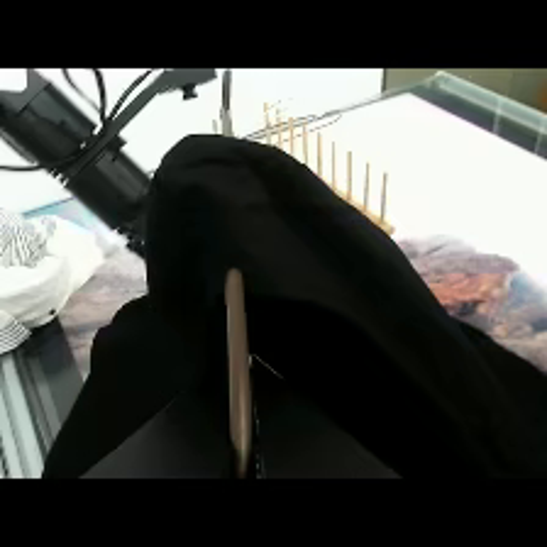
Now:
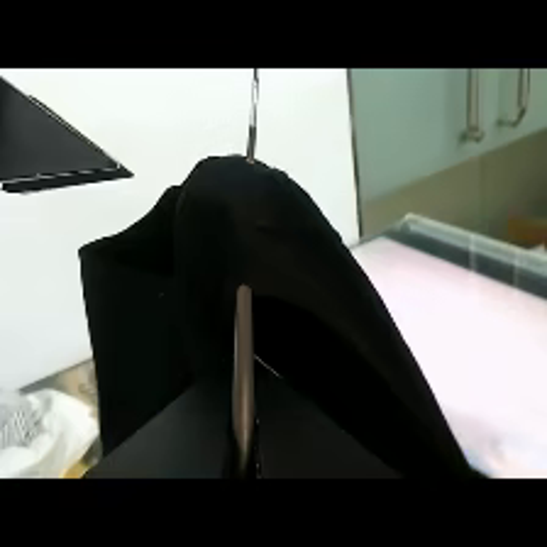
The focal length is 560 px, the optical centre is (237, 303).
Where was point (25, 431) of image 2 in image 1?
[28, 252]
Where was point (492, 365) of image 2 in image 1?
[498, 233]
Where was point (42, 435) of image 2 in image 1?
[46, 258]
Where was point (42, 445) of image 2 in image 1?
[46, 267]
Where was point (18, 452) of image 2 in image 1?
[23, 272]
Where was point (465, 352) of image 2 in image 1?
[474, 219]
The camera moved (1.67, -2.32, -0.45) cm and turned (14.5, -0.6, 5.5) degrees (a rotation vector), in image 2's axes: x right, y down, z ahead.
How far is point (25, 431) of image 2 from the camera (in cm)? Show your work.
Match in image 1: (28, 252)
Lens distortion: small
Without the rotation = (28, 252) rotated by (-14.5, 0.6, -5.5) degrees = (35, 415)
Parallax in y = 415 - 431 = -16 px
Pixels from centre = 415 - 303 = 112 px
Depth = (focal length * move down - pixels from centre * move ahead) / parallax = (560 * (-2.32) - 112 * (-0.45)) / (-16) = (-1299.2 - (-50.4)) / (-16) = -1248.8 / (-16) = 78.0 cm
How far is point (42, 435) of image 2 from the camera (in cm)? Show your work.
Match in image 1: (46, 258)
Lens distortion: small
Without the rotation = (46, 258) rotated by (-14.5, 0.6, -5.5) degrees = (53, 419)
Parallax in y = 419 - 435 = -16 px
Pixels from centre = 419 - 303 = 116 px
Depth = (focal length * move down - pixels from centre * move ahead) / parallax = (560 * (-2.32) - 116 * (-0.45)) / (-16) = (-1299.2 - (-52.2)) / (-16) = -1247 / (-16) = 77.9 cm
